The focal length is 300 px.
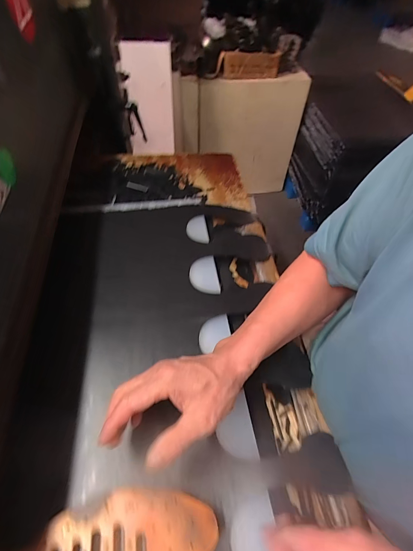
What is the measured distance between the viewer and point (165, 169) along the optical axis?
2.393ft

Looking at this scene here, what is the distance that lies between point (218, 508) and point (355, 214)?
34.3 centimetres

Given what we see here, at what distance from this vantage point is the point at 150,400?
284 mm

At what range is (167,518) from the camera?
28.8 centimetres

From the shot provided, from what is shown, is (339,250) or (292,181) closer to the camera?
(339,250)

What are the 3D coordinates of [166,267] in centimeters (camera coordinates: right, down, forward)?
(-7.1, -1.4, 53.0)

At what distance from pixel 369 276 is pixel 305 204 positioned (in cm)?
152.5

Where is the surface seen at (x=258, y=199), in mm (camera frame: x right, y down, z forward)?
(341, -495, 1988)

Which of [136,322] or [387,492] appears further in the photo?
[136,322]

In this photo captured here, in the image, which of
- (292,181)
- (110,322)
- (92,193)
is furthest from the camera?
(292,181)

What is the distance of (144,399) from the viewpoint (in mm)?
283

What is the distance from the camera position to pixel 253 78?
1506 millimetres

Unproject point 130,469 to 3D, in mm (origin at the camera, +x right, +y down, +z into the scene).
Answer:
(-82, 210, 328)

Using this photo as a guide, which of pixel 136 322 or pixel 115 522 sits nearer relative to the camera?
pixel 115 522

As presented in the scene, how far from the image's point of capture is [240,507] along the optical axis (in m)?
0.31

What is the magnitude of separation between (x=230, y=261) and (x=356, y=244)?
0.26m

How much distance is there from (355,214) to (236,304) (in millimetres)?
217

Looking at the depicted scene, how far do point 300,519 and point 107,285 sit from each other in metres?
0.41

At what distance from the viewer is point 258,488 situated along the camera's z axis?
0.32 meters

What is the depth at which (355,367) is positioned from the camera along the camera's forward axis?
36.4 centimetres

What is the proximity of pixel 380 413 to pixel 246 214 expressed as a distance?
1.408 feet

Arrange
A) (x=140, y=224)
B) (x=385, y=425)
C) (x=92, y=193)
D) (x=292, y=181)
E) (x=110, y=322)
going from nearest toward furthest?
1. (x=385, y=425)
2. (x=110, y=322)
3. (x=140, y=224)
4. (x=92, y=193)
5. (x=292, y=181)

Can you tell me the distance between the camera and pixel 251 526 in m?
0.30
